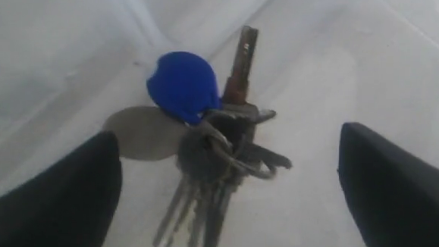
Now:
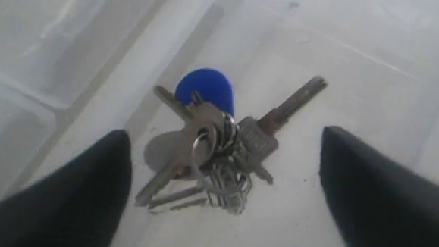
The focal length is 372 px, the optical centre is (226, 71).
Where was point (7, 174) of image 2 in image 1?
[20, 93]
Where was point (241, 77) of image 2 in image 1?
[290, 65]
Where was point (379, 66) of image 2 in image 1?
[436, 95]
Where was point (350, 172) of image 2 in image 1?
on the gripper
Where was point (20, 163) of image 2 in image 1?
[37, 85]
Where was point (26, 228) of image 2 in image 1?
on the gripper
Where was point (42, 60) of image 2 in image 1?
out of view
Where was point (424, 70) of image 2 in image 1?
out of view
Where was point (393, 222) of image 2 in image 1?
on the gripper
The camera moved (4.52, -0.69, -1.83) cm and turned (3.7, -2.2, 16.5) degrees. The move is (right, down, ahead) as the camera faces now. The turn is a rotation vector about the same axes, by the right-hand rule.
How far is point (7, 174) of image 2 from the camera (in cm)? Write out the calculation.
Same point in image 1: (20, 93)
Lens distortion: small
Corrected for the turn = (20, 93) rotated by (-3.7, 2.2, -16.5) degrees = (54, 171)
Disparity in x = 54 - 7 = 47 px
Pixels from centre = 54 - 226 = -172 px
Depth = (focal length * move right - pixels from centre * move ahead) / disparity = (372 * 4.52 - (-172) * (-1.83)) / 47 = (1681.44 - 314.76) / 47 = 1366.68 / 47 = 29.1 cm
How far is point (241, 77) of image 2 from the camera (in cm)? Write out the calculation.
Same point in image 1: (290, 65)
Lens distortion: small
Corrected for the turn = (290, 65) rotated by (-3.7, 2.2, -16.5) degrees = (304, 69)
Disparity in x = 304 - 241 = 63 px
Pixels from centre = 304 - 226 = 78 px
Depth = (focal length * move right - pixels from centre * move ahead) / disparity = (372 * 4.52 - 78 * (-1.83)) / 63 = (1681.44 - (-142.74)) / 63 = 1824.18 / 63 = 29.0 cm
